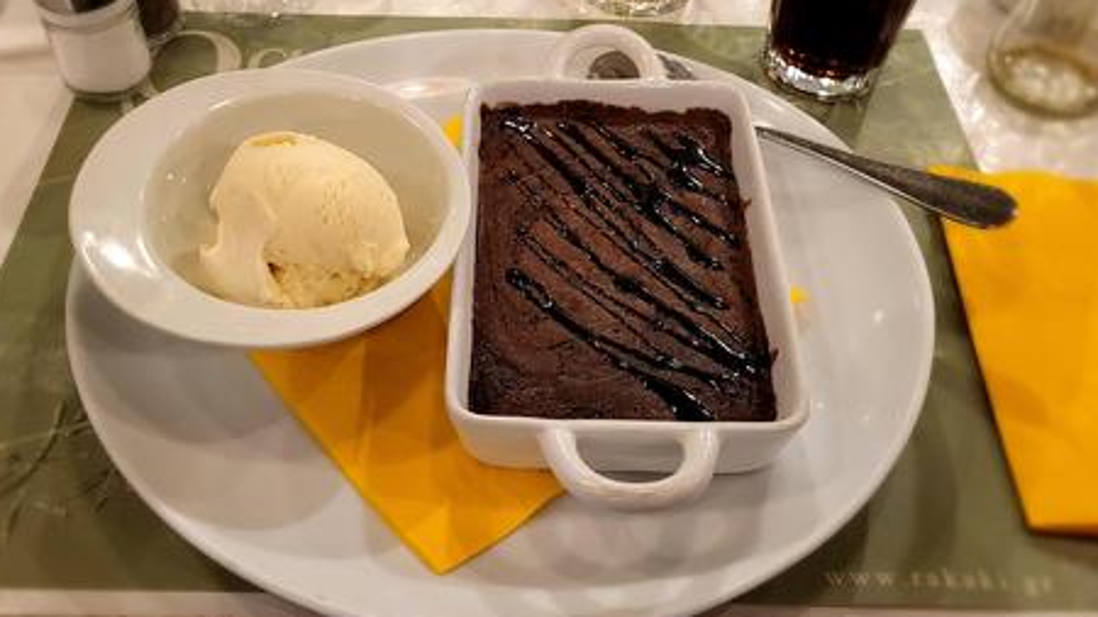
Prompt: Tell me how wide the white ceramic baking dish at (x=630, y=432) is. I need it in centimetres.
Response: 10.8 cm

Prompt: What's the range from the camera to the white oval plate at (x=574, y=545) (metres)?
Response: 0.444 m

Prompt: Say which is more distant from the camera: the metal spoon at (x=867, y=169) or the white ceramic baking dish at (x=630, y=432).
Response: the metal spoon

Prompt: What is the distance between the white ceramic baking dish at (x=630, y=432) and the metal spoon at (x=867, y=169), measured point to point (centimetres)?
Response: 18.8 cm

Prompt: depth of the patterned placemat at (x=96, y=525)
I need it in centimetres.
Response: 46.2 cm

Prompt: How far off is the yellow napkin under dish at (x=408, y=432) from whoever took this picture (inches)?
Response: 18.7 in

